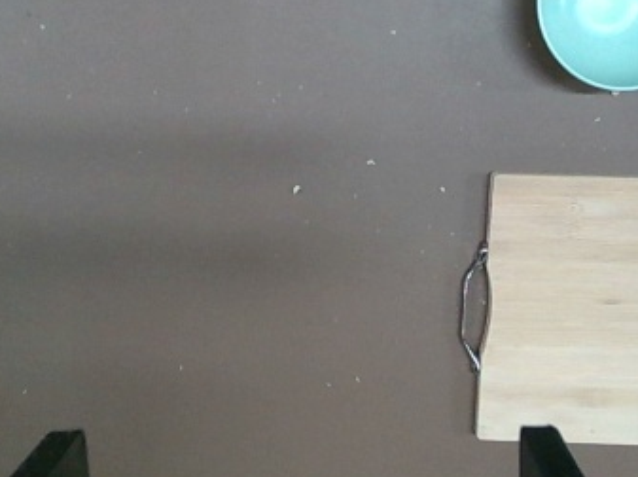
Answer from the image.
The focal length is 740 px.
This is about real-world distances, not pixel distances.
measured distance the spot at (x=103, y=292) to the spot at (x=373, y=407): 0.258 metres.
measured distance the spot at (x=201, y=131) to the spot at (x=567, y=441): 0.414 metres.
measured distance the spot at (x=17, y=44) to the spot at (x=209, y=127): 0.171 metres.
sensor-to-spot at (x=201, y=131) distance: 0.611 metres.
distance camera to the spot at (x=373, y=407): 0.664 metres.
